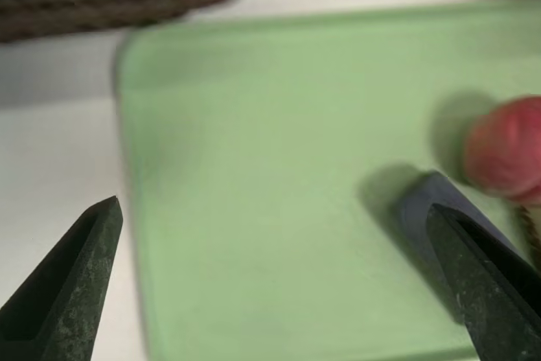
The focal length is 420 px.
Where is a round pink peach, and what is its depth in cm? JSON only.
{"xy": [529, 140], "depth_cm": 25.7}
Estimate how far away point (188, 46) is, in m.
0.307
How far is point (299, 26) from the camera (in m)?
0.312
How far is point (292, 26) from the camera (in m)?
0.312
